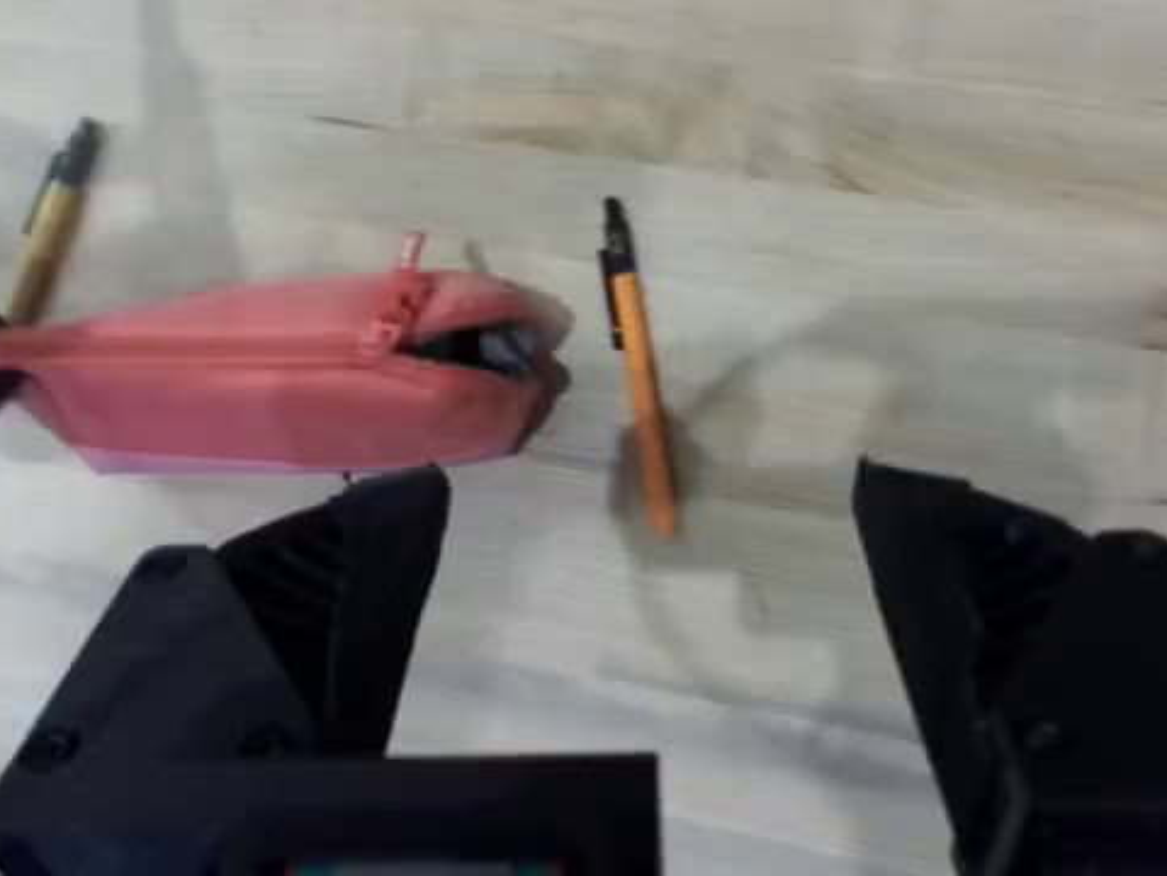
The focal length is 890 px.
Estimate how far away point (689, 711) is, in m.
0.393
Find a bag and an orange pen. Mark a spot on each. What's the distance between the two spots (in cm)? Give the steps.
Bag: pixel (273, 378), depth ~ 32.0 cm
Orange pen: pixel (635, 366), depth ~ 37.9 cm
Gap in the image plane ~ 13.0 cm
Depth gap = 37.9 - 32.0 = 5.9 cm
Straight-line distance = sqrt(gap in the image plane**2 + depth gap**2) = sqrt(13.0**2 + 5.9**2) = 14.3 cm
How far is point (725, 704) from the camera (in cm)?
39.1
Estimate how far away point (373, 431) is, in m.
0.342
